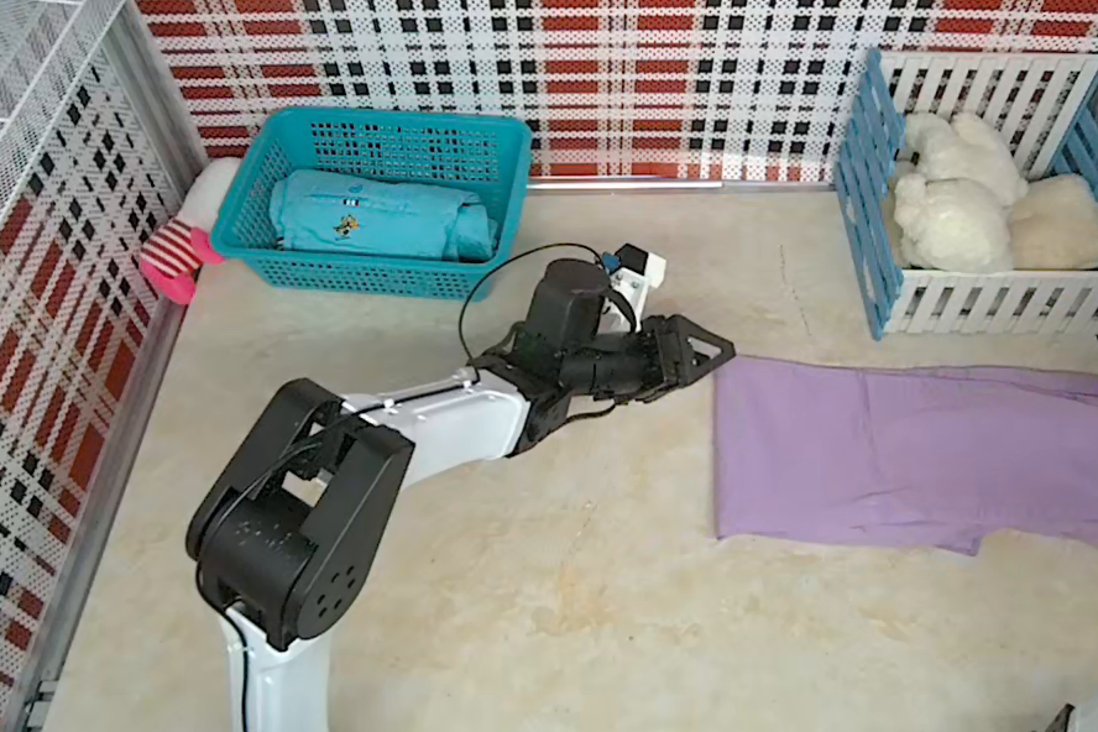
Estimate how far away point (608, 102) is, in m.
1.20
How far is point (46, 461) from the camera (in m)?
0.94
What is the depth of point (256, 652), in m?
0.55
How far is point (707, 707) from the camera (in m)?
0.83
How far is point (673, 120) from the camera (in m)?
1.22
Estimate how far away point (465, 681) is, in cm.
84.2
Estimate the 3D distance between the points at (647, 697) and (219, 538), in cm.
46.9
